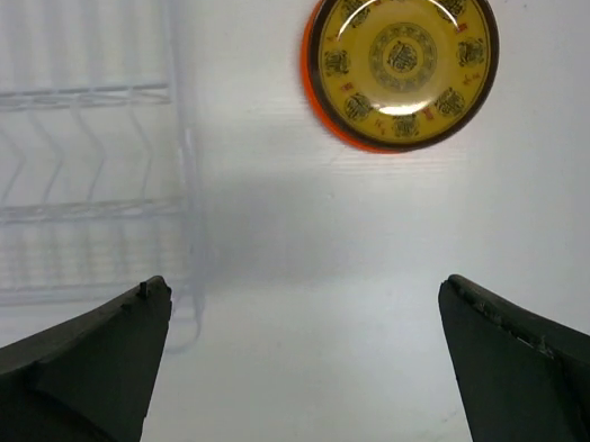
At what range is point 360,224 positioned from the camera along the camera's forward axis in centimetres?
40.1

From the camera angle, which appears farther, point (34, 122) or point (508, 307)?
point (34, 122)

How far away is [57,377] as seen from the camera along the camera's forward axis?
0.274 ft

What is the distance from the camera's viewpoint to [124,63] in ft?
1.25

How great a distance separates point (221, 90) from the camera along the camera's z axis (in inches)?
15.07

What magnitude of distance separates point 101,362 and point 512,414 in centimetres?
9.2

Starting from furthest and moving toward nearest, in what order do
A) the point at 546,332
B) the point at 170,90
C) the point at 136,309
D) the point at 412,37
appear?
the point at 170,90 > the point at 412,37 > the point at 136,309 > the point at 546,332

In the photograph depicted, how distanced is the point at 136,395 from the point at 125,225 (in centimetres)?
30.5

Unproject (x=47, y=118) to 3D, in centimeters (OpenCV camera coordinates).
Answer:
(-21.5, -8.9, 38.8)

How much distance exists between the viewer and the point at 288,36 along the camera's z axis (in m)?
0.38

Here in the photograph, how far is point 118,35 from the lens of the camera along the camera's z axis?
37.6cm

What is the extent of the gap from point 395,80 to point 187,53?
17.8 centimetres

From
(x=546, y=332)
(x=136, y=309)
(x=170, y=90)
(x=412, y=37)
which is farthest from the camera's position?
(x=170, y=90)

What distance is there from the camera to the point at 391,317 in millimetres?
415

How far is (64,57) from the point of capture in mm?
379

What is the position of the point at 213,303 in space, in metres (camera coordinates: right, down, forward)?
(-0.075, 0.076, 0.414)

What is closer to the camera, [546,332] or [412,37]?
[546,332]

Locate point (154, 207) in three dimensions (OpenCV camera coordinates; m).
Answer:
(-0.125, -0.012, 0.400)

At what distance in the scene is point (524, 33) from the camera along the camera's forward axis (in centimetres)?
37.3

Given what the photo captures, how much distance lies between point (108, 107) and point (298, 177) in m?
0.18

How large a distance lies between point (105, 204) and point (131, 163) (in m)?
0.04

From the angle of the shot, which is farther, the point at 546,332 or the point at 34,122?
the point at 34,122

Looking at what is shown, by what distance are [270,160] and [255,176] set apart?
0.02 metres
